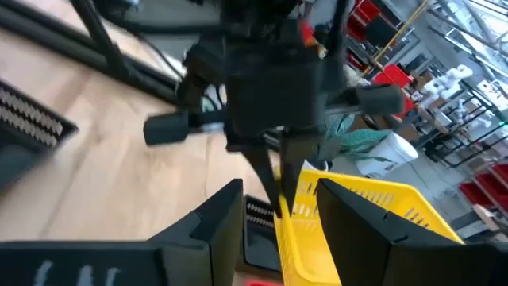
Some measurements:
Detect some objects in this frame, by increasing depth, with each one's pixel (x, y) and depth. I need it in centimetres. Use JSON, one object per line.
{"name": "black plastic tray", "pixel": [260, 251], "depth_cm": 41.7}
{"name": "green plastic bag", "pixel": [355, 144], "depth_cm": 53.8}
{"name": "white bucket", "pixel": [394, 148], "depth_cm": 290.9}
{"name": "cardboard box", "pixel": [440, 101], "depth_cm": 305.5}
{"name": "cardboard box", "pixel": [421, 79], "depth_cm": 319.3}
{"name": "red plastic object", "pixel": [471, 191], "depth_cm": 392.9}

